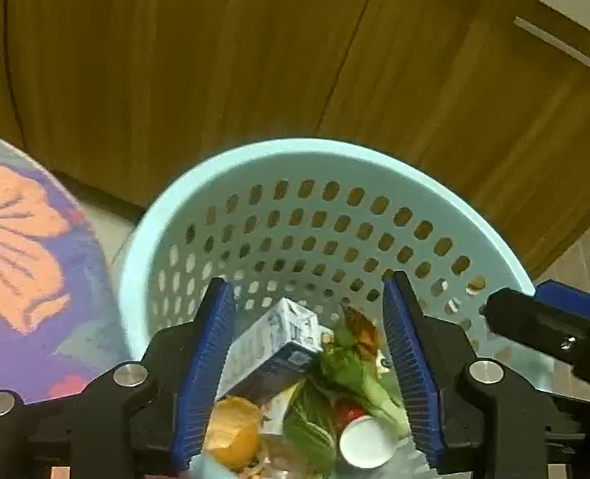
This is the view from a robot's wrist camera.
Is the separation between the small carton seen at [274, 342] and the camera under 71 cm? Answer: yep
Give the depth of the pale blue perforated plastic basket seen at [164, 232] relative to the camera. Roughly is fine. Answer: approximately 25 cm
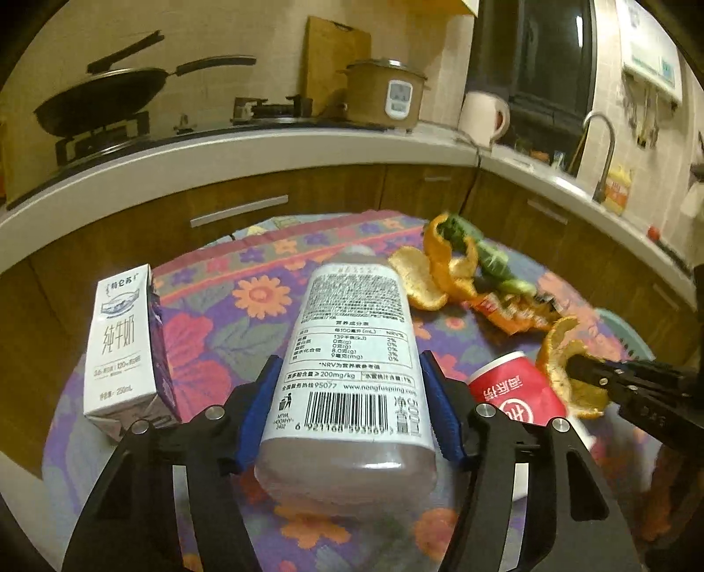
Is the separation between the kitchen counter seen at [264, 141] and the camera under 38 cm? Answer: yep
Give the depth of the spot at [496, 261] relative to the camera. Roughly is fine. Answer: approximately 26 cm
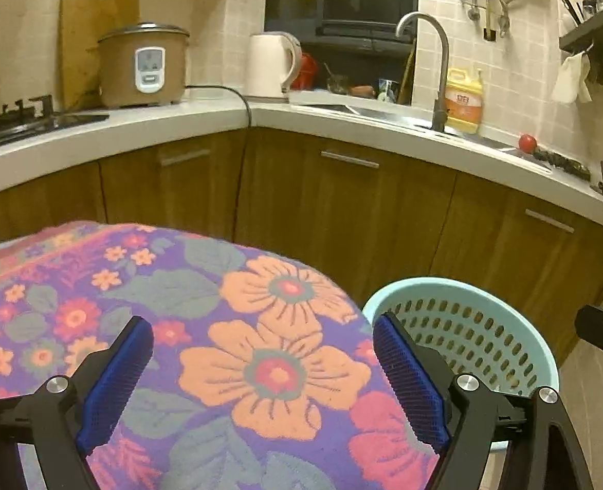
Is the separation between the basket seen at [470, 337] and the camera under 27 cm? Answer: nope
Give the depth of the floral cloth seen at [213, 332] relative to the camera. Roughly is fine. Answer: approximately 23 cm
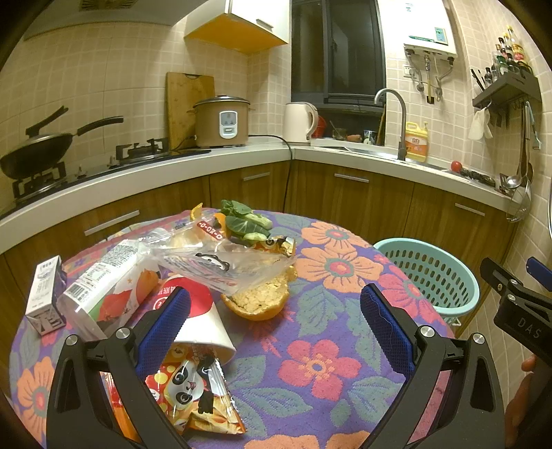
Is the separation between the flowered tablecloth seen at [320, 372] and the camera under 6 cm? Answer: nope
Give the depth of the printed carton seen at [106, 294] relative to the camera. Roughly is fine. Answer: approximately 14 cm
